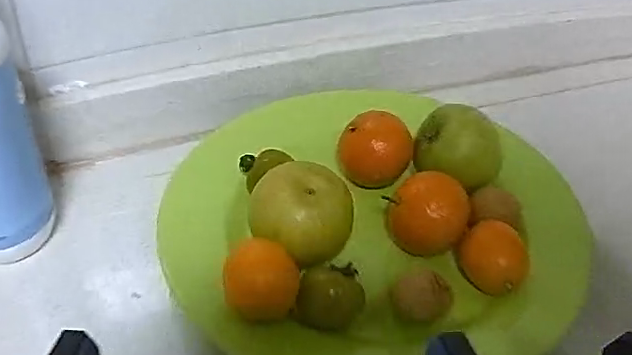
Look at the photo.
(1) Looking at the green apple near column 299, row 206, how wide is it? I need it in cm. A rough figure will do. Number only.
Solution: 5
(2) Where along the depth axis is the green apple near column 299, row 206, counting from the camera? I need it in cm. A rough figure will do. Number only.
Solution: 27
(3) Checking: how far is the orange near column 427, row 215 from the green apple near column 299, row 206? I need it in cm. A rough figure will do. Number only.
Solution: 6
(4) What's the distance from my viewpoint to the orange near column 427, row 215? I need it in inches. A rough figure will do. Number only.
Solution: 11
